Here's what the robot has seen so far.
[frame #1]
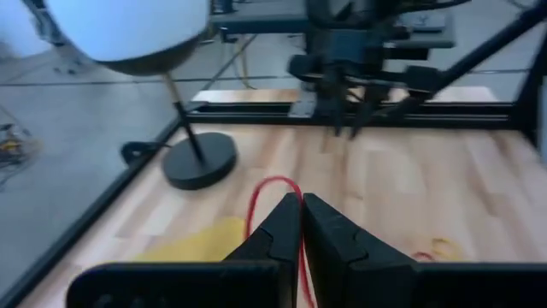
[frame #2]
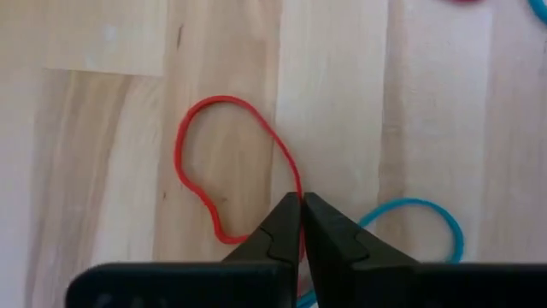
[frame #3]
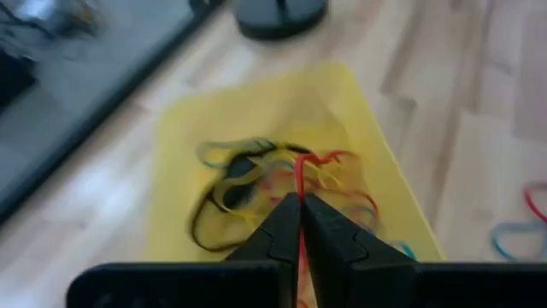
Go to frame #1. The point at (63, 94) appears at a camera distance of 135.0in.
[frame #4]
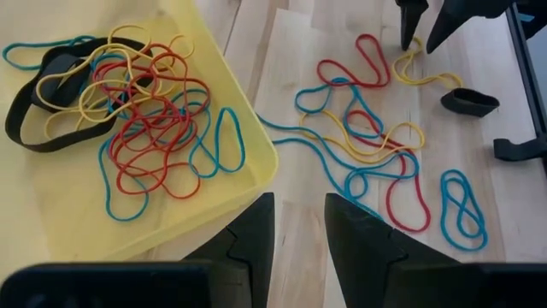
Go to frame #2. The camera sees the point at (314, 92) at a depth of 3.7in.
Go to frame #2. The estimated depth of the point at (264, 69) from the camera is 3.6in.
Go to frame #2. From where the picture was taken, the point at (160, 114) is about 3.6in away.
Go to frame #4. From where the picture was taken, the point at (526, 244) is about 10.1in away.
